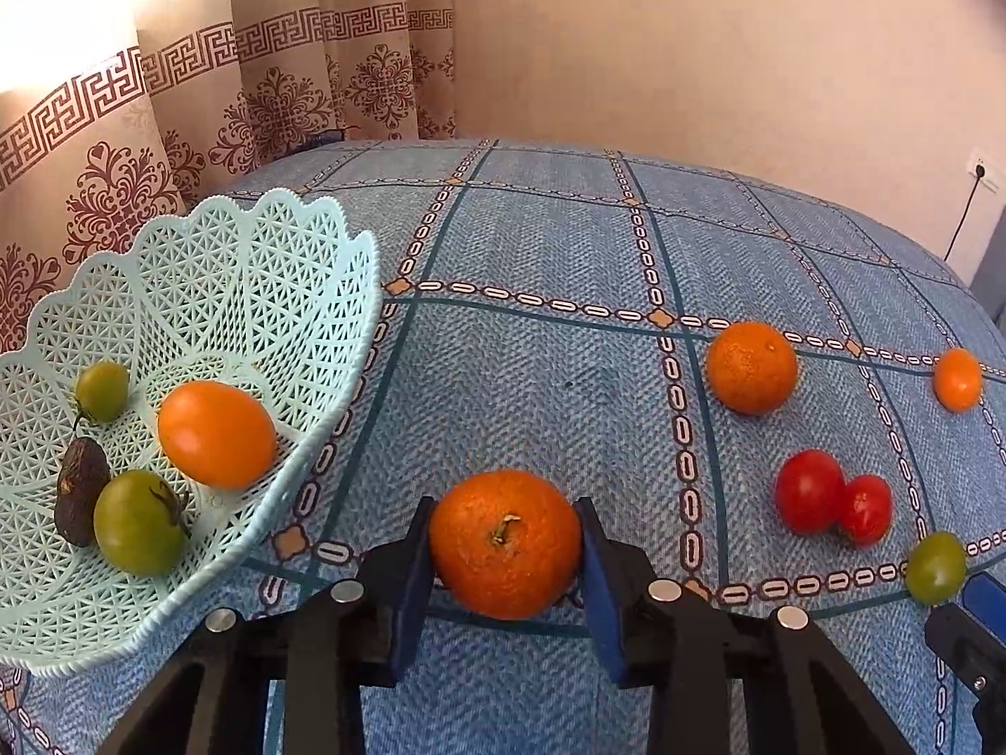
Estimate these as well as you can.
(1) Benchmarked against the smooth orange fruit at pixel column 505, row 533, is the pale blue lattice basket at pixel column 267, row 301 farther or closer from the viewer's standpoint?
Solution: farther
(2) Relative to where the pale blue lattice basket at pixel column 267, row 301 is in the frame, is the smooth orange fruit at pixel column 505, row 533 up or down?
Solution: down
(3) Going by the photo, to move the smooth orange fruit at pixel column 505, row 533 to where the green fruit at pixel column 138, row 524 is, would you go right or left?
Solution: left
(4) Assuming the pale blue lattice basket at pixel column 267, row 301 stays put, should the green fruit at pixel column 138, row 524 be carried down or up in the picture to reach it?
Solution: up
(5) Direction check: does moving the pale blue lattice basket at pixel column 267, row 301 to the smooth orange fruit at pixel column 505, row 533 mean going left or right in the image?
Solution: right
